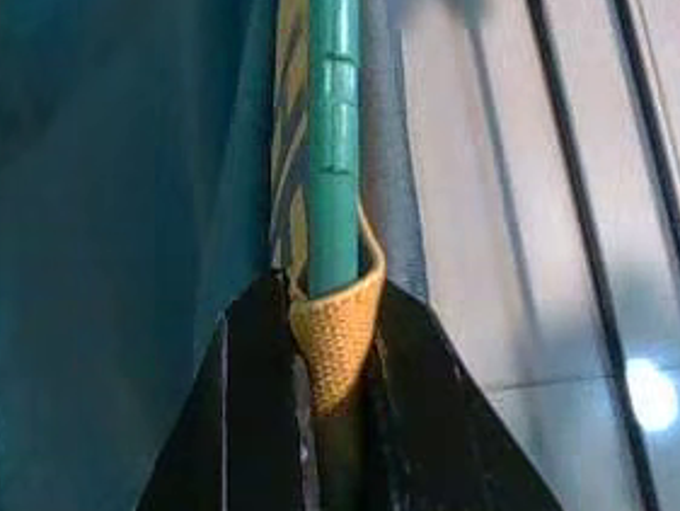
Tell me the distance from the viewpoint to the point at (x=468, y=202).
Close to 1.031 metres.
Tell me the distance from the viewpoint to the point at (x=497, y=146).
Close to 1.059 metres.
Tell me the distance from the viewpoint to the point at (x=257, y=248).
Close to 0.112 metres.
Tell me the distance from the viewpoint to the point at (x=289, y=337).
Close to 0.082 metres.
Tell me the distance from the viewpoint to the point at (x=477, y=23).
Close to 1.090 metres.
